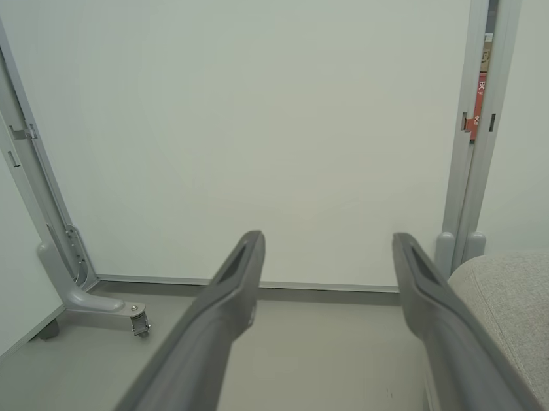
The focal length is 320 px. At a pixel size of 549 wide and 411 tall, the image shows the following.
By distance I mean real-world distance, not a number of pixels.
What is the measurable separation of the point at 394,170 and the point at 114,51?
0.634 m

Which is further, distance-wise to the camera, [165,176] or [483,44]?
[165,176]

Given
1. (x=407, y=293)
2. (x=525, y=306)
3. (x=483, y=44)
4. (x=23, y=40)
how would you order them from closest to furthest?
1. (x=407, y=293)
2. (x=525, y=306)
3. (x=483, y=44)
4. (x=23, y=40)

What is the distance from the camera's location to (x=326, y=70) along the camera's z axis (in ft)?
2.030

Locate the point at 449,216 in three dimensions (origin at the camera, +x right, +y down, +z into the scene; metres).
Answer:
(0.389, 0.025, 0.667)

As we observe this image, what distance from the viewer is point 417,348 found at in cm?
67.0

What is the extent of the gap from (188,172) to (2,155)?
14.39 inches

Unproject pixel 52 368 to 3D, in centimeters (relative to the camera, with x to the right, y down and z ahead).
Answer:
(-51.1, 37.7, 77.8)

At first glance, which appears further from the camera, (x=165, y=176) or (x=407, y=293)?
(x=165, y=176)

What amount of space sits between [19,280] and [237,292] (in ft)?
2.855

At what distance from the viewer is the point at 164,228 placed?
85.7 cm

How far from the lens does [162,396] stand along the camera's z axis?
2.36 inches

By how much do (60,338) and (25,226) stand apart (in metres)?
0.314

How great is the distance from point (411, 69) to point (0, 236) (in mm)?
887

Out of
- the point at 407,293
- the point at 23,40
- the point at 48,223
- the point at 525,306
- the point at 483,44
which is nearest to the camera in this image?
the point at 407,293

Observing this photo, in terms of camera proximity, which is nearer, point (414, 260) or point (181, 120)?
point (414, 260)

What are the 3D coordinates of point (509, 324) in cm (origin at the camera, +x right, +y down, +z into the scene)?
(25.3, 12.9, 31.0)

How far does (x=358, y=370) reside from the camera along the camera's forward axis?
2.121ft

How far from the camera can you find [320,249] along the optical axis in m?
0.773

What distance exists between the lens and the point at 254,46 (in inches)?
24.97

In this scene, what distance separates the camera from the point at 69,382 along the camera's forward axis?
735 millimetres

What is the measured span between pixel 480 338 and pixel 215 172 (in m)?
0.726

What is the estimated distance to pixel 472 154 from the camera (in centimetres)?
61.6
